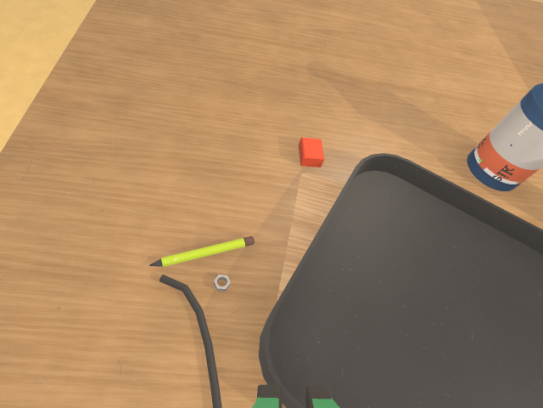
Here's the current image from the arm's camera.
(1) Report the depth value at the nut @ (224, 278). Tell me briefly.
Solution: Measured from the camera, the nut @ (224, 278) is 30.7 cm away.
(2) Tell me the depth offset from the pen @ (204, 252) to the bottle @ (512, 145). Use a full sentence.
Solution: The difference in camera distance, the bottle @ (512, 145) minus the pen @ (204, 252), is 7.5 cm.
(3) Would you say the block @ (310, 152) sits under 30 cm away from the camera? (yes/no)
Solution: no
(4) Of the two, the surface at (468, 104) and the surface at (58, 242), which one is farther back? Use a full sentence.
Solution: Of the surface at (468, 104) and the surface at (58, 242), the more remote from the camera is the surface at (468, 104).
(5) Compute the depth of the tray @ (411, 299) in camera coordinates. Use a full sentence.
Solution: Looking through the camera, the tray @ (411, 299) is about 32.7 cm away.
